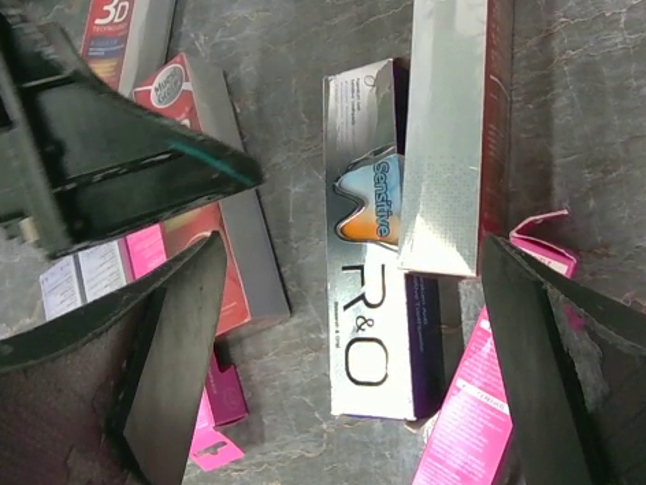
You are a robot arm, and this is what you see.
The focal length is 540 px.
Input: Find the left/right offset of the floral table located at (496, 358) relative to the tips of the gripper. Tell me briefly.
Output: The camera can't see the floral table from here.
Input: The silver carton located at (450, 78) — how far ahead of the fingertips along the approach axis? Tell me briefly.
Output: 4.7 inches more.
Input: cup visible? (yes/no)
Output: No.
